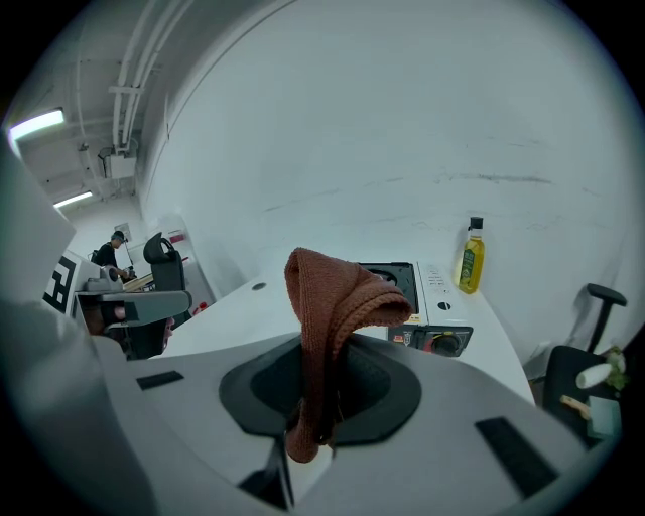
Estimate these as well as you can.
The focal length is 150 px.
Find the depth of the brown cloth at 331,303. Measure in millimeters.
93 millimeters
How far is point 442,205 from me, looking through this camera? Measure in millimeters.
345 millimeters
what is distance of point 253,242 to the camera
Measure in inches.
28.2 inches
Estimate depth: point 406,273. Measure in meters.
0.359 meters
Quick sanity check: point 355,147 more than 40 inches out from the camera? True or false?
False
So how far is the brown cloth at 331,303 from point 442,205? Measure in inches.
17.5 inches
